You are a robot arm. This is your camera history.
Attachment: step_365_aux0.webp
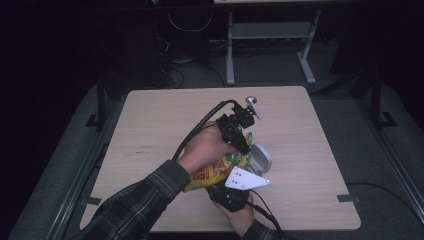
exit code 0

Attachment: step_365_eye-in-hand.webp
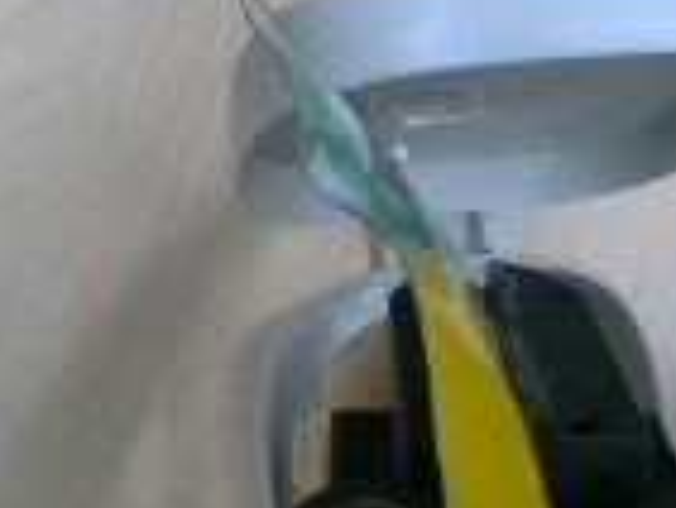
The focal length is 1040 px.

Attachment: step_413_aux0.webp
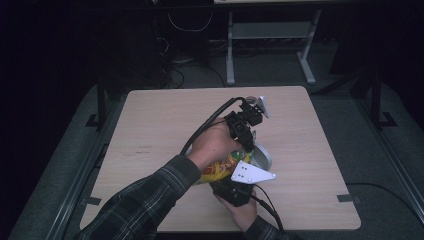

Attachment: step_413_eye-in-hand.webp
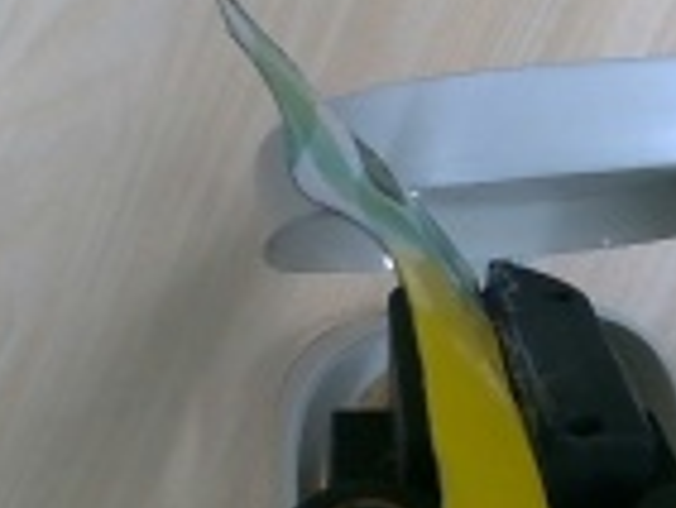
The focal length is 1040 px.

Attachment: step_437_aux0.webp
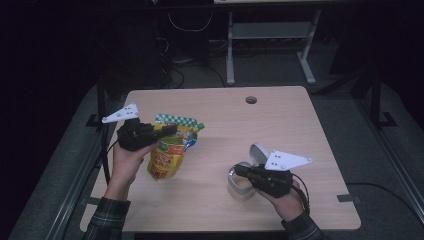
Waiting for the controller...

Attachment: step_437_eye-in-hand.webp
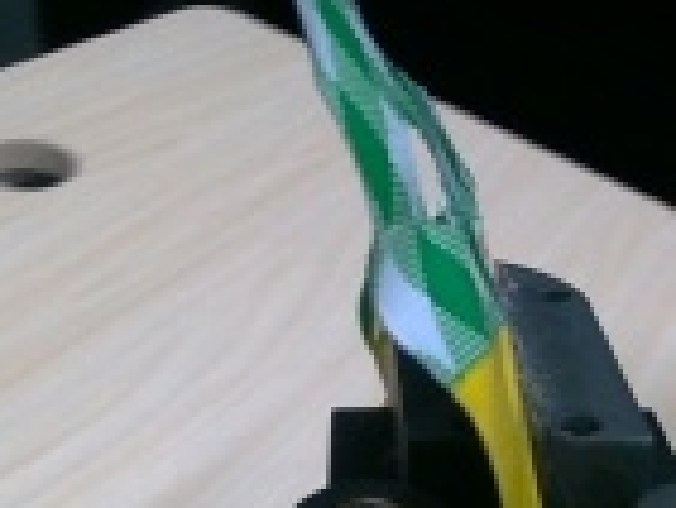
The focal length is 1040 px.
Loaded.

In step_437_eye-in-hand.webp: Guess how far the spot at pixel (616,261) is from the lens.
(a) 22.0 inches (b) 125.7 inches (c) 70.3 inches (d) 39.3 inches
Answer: (a)
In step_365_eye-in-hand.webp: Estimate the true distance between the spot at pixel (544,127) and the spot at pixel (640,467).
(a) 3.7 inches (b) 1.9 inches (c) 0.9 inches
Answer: (a)
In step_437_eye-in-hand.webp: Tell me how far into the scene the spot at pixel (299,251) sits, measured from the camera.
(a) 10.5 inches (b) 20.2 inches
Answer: (b)
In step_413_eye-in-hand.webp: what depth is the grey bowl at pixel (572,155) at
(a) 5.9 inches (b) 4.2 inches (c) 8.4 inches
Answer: (b)
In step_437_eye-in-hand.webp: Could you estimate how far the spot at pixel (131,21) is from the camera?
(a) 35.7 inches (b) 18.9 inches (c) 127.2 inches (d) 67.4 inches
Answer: (d)
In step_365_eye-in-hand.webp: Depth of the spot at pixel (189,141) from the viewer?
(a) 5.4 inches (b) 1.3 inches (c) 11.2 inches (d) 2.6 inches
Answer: (c)
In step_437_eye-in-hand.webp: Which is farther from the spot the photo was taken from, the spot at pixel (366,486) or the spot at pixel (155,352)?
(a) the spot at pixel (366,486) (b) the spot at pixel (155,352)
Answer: (b)
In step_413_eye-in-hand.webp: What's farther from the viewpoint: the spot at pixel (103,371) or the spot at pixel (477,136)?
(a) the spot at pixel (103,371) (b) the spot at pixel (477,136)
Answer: (a)
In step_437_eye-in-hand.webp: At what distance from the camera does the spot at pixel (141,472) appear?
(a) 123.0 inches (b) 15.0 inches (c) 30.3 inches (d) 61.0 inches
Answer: (b)
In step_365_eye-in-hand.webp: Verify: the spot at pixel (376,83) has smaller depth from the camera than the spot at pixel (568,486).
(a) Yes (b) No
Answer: (b)
